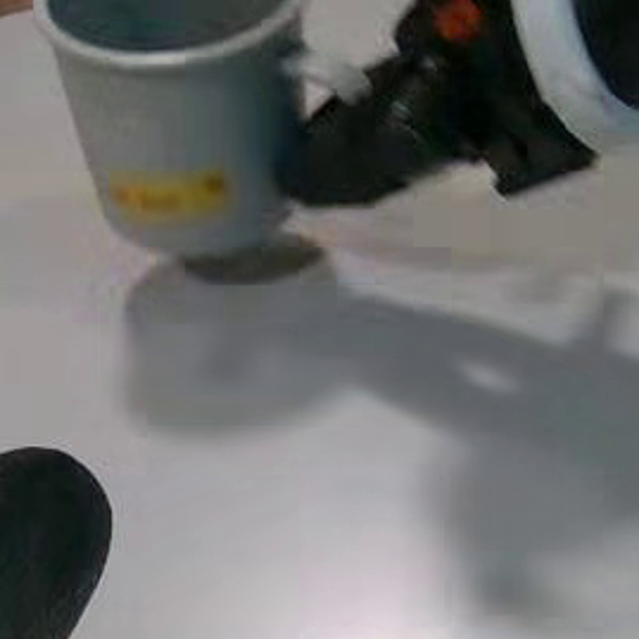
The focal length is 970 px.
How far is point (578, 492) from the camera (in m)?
0.256
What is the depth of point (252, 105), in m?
0.290
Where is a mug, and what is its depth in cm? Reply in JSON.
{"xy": [169, 84], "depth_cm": 27.6}
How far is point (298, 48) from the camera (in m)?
0.286
